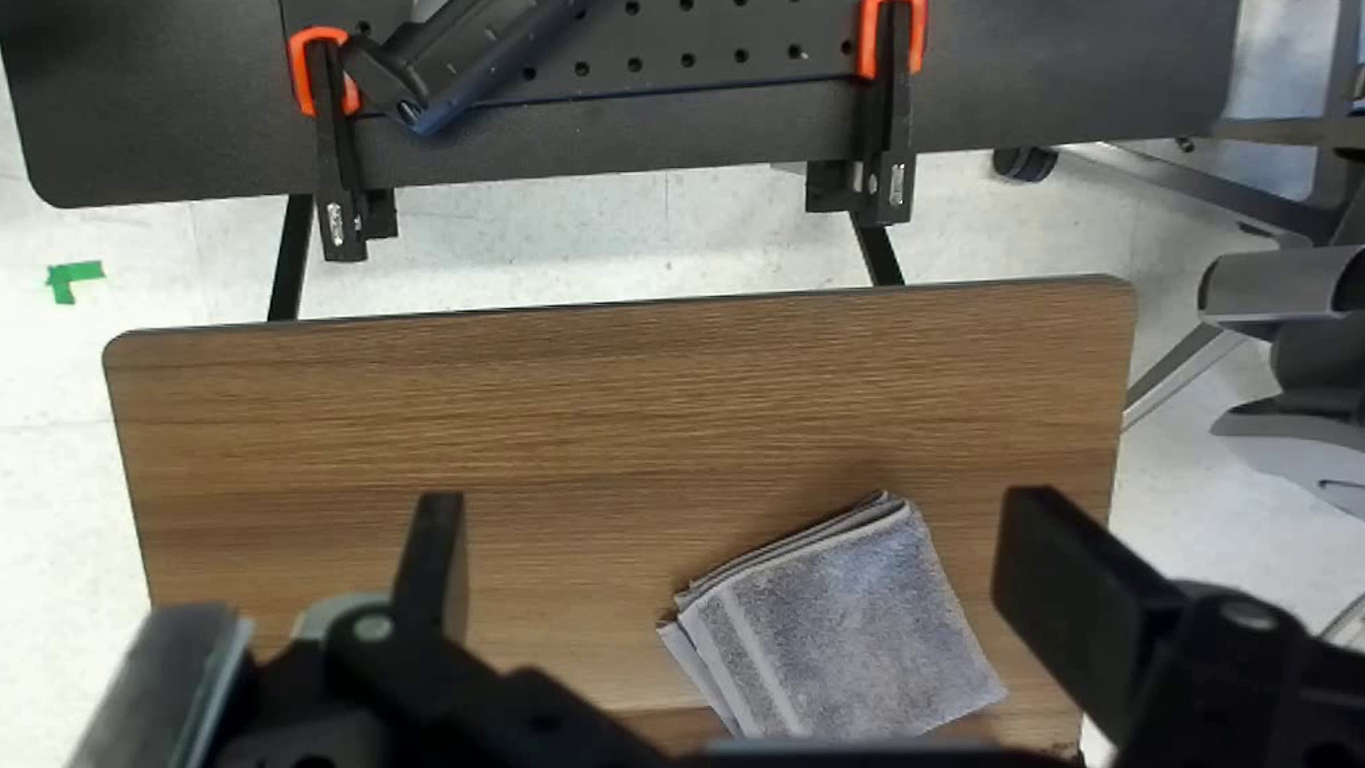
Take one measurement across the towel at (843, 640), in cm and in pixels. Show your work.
Physical size: about 18.0 cm
Edge pixels: (708, 702), (954, 590)
Apparent size = sqrt((954 - 708)^2 + (702 - 590)^2) = 270 px
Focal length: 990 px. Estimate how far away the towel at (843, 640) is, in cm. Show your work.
Depth = focal length * physical size / apparent size = 990 * 18.0 / 270 = 66.0 cm
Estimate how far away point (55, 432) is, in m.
1.368
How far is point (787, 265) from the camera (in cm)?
131.2
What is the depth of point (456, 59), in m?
0.468
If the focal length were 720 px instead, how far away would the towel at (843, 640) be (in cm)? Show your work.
Depth = focal length * physical size / apparent size = 720 * 18.0 / 270 = 48.0 cm
